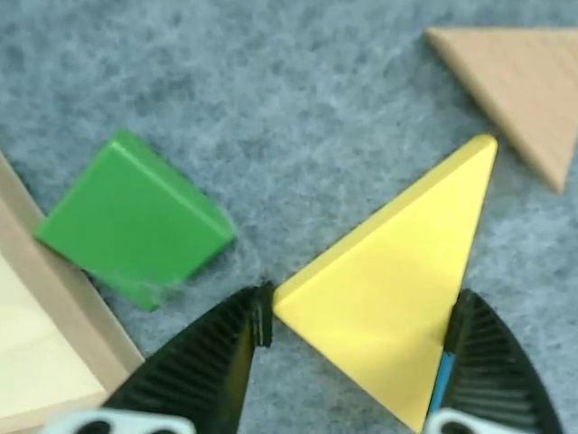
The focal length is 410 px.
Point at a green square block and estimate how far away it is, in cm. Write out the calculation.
Location: (136, 221)
Edges: (77, 179), (190, 275)
Apparent size = √((190 - 77)² + (275 - 179)²) = 148 px
Physical size ≈ 3.4 cm
Distance = focal length · physical size / apparent size = 410 · 3.4 / 148 = 9.4 cm
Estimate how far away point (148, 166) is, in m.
0.091
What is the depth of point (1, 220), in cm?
9.7
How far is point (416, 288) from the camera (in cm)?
10.4
